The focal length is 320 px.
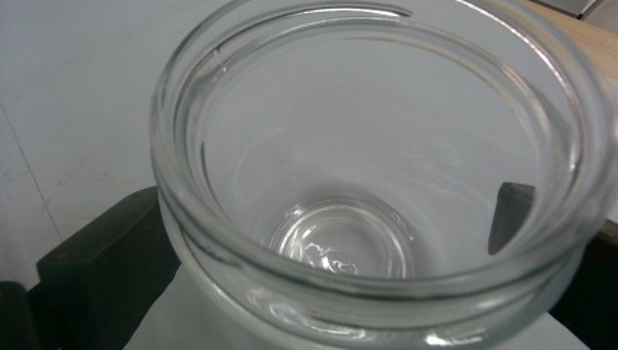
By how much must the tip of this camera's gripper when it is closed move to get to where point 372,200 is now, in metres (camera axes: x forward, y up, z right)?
(0.048, -0.004, 0.024)

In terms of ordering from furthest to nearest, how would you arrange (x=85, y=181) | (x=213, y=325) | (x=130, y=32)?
1. (x=130, y=32)
2. (x=85, y=181)
3. (x=213, y=325)

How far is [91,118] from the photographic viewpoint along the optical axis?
195 mm

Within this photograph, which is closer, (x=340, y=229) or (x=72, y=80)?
(x=340, y=229)

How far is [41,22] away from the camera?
0.822ft

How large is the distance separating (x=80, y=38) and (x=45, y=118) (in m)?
0.082

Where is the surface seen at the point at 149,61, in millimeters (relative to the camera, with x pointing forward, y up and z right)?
(224, 81, -113)

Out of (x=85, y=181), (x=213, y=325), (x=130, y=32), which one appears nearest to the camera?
(x=213, y=325)

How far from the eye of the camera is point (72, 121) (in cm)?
19.5

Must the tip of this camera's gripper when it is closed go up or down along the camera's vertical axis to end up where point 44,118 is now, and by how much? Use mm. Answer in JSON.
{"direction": "up", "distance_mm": 44}

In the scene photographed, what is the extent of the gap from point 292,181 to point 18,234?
0.452 ft

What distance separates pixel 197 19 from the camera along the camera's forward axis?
25.1 cm

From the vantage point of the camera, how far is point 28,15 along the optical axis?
10.06 inches

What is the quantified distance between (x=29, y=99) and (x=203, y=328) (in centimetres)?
19.4

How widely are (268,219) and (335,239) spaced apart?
0.036 m

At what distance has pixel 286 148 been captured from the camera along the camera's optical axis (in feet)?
0.599

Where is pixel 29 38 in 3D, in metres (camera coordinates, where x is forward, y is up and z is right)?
(0.240, 0.105, -0.212)

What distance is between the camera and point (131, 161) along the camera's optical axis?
0.178m

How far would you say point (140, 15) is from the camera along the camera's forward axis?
25.5 cm

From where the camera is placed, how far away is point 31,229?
0.156 metres

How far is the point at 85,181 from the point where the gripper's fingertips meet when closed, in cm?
14.3

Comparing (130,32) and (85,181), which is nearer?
(85,181)

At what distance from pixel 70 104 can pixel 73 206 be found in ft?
0.262

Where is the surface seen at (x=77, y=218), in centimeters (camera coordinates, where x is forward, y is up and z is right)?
(15.9, -2.1, -11.6)

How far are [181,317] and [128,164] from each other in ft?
0.303

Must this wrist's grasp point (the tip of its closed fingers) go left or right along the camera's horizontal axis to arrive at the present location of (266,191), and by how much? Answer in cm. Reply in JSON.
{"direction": "left", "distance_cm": 3.1}

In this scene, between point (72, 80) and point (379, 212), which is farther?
point (72, 80)
